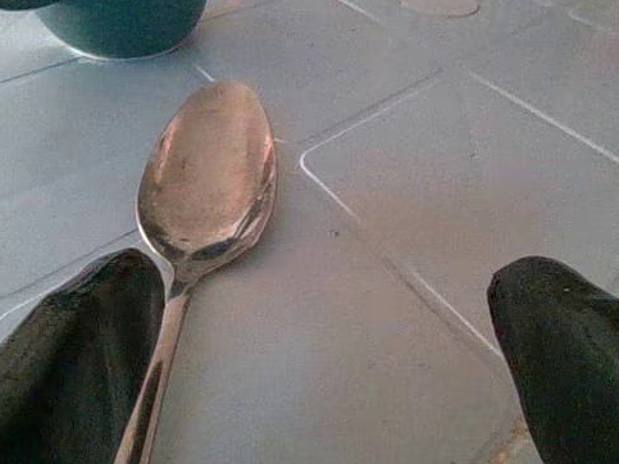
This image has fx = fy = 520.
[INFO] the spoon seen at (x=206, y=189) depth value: 14.7 centimeters
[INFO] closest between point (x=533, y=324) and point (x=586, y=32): Point (x=533, y=324)
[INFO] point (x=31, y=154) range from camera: 17.0 centimeters
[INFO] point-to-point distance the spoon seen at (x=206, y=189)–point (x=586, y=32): 21.9 centimeters
